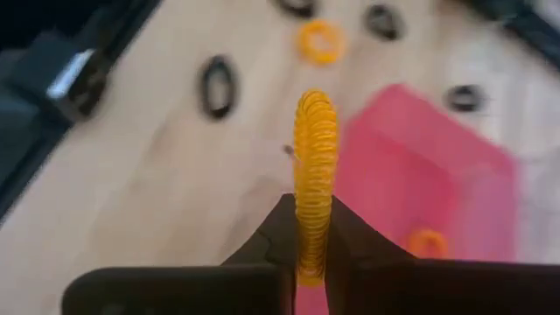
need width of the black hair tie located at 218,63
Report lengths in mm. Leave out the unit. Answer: 33
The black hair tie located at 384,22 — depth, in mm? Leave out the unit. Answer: 364
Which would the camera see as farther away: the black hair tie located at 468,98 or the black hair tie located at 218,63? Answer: black hair tie located at 468,98
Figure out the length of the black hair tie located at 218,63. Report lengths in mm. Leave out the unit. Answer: 63
